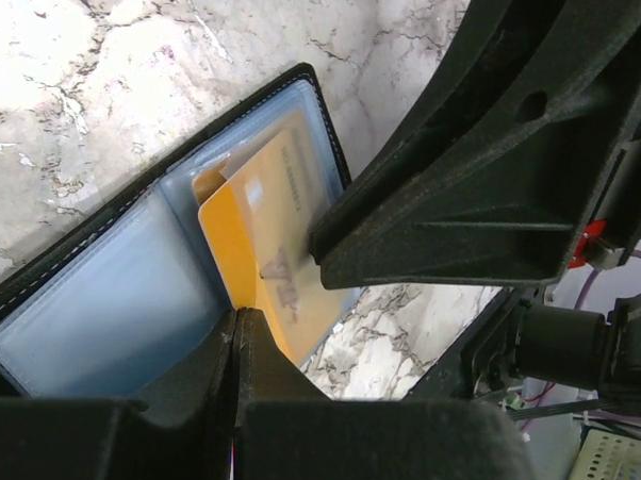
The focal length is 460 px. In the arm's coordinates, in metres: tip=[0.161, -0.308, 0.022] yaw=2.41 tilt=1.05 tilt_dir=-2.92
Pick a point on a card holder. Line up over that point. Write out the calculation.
Card holder: at (17, 346)
Spot straight below the gripper: (210, 312)
Gap right in the picture ≈ -0.063 m
Gap up in the picture ≈ 0.001 m
Picture right, in the arm's axes = (cos(yaw), sin(yaw)) = (cos(2.41), sin(2.41)) = (-0.744, 0.668)
Picture up, in the arm's axes = (-sin(yaw), cos(yaw)) = (-0.668, -0.744)
Move = gap right × picture right + gap up × picture up = -0.063 × (-0.744, 0.668) + 0.001 × (-0.668, -0.744) = (0.046, -0.043) m
Target = tip + move = (0.161, -0.308) + (0.046, -0.043) = (0.207, -0.351) m
Length of the move = √(0.046² + (-0.043)²) = 0.063 m
Lined up to begin with (within 0.02 m)? 0.063 ≥ 0.02, so no
